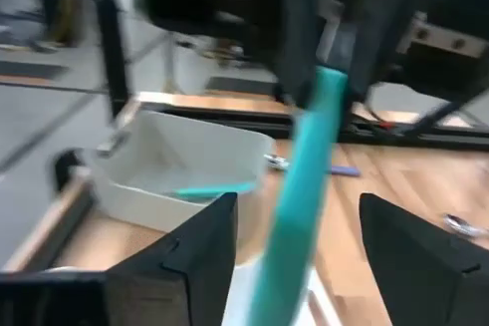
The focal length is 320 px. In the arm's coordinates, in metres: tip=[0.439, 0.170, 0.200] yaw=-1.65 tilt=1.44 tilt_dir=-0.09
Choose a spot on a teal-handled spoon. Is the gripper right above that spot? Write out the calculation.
Teal-handled spoon: pixel (298, 180)
Going straight down, the gripper lands at: (300, 205)
Error right in the image ≈ -0.001 m
Error up in the image ≈ 0.006 m
Image right, in the arm's axes = (cos(yaw), sin(yaw)) = (cos(-1.65), sin(-1.65)) = (-0.079, -0.997)
Image up, in the arm's axes = (-sin(yaw), cos(yaw)) = (0.997, -0.079)
Move = error right × image right + error up × image up = -0.001 × (-0.079, -0.997) + 0.006 × (0.997, -0.079) = (0.006, 0.001) m
Target = tip + move = (0.439, 0.170) + (0.006, 0.001) = (0.445, 0.171) m
Length of the move = √(0.006² + 0.001²) = 0.006 m
Lined up (within 0.02 m)? 0.006 < 0.02, so yes
